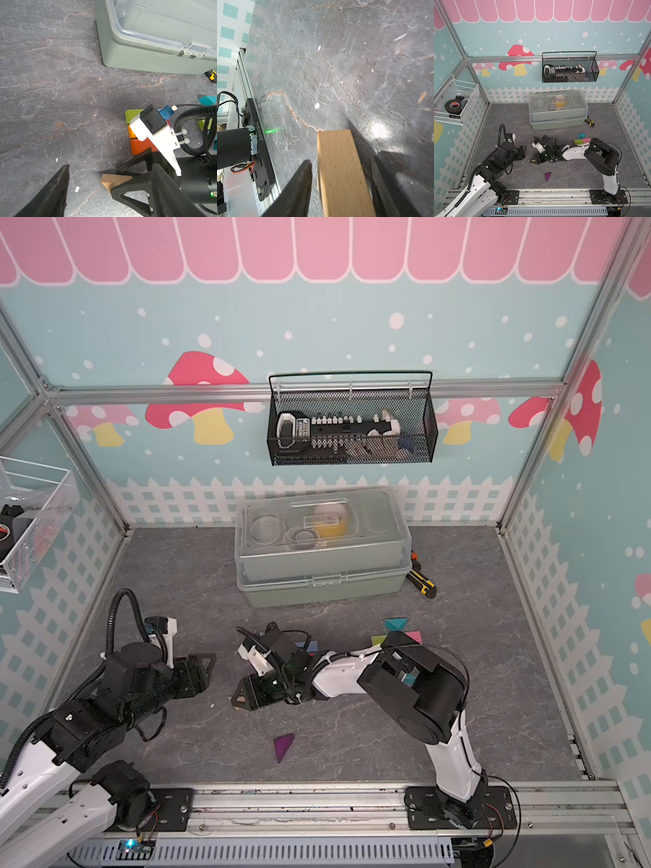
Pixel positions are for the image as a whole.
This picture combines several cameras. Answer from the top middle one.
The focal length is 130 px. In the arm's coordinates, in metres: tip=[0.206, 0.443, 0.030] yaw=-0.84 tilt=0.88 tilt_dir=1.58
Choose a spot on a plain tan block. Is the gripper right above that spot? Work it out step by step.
Plain tan block: pixel (343, 171)
Spot straight below the gripper: (341, 170)
Offset right in the picture ≈ 0.012 m
Offset up in the picture ≈ 0.008 m
Picture right, in the arm's axes = (cos(yaw), sin(yaw)) = (cos(-0.84), sin(-0.84)) = (0.667, -0.745)
Picture up, in the arm's axes = (-sin(yaw), cos(yaw)) = (0.745, 0.667)
Move = offset right × picture right + offset up × picture up = 0.012 × (0.667, -0.745) + 0.008 × (0.745, 0.667) = (0.014, -0.004) m
New position = tip + move = (0.206, 0.443) + (0.014, -0.004) = (0.220, 0.439) m
Distance to move = √(0.014² + (-0.004)²) = 0.015 m
Lined up (within 0.02 m)? 0.015 < 0.02, so yes
